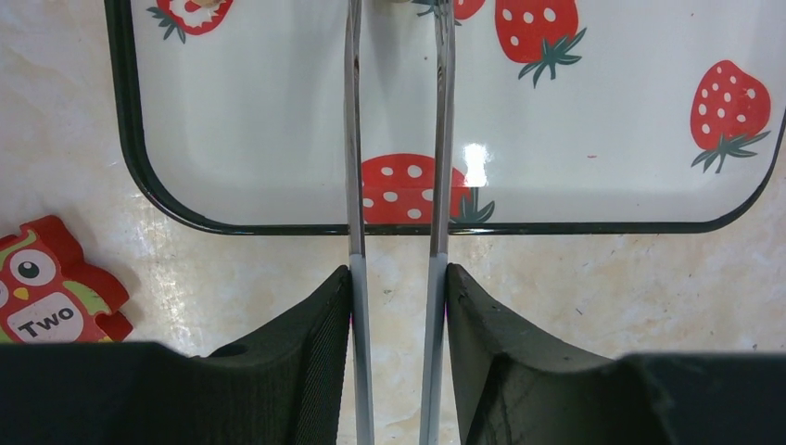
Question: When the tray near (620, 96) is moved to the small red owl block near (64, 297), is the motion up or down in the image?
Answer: down

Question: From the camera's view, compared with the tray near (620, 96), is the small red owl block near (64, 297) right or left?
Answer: left

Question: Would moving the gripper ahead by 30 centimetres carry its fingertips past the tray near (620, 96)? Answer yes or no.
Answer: yes

